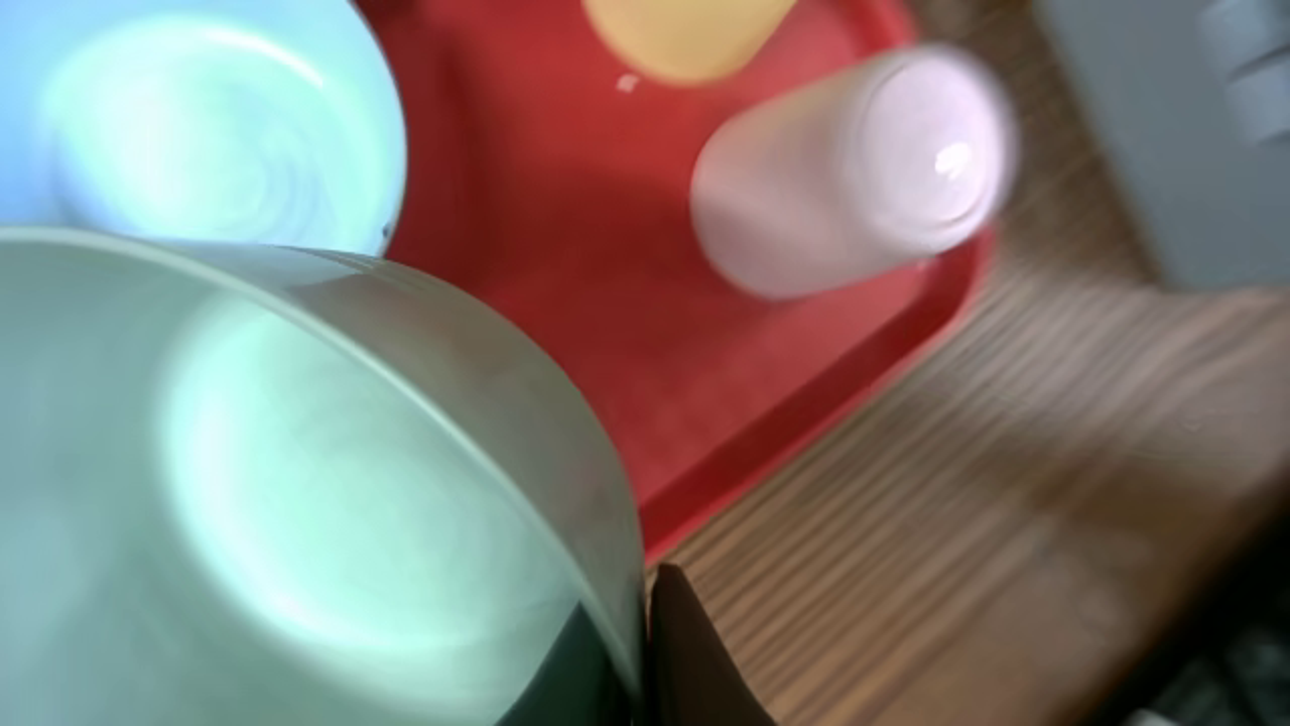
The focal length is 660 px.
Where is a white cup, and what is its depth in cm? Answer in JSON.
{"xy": [853, 174], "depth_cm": 17.1}
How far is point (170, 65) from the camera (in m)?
0.191
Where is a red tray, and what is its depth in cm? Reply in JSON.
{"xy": [553, 142], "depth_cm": 23.2}
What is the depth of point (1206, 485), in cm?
33.1
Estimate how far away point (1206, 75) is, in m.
0.254
